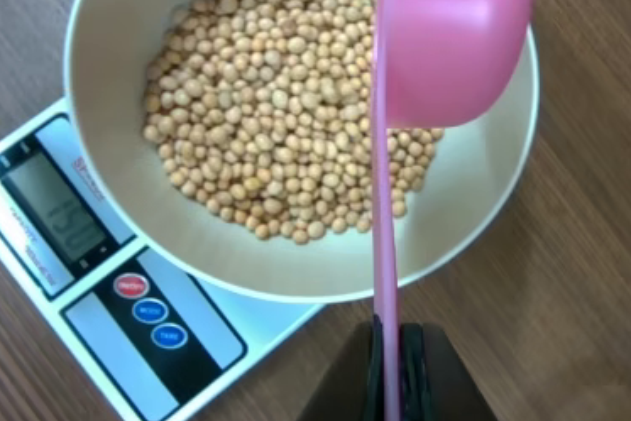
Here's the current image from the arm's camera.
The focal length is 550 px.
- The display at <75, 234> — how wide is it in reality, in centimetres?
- Approximately 1.9 cm.
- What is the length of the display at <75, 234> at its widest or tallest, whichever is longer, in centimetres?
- Roughly 5.0 cm at its longest.
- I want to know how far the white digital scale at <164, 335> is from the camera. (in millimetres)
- I'd say 245 mm.
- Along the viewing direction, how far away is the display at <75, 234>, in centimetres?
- The display at <75, 234> sits about 24.6 cm away.
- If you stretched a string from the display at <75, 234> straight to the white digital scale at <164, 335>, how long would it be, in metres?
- 0.061 m
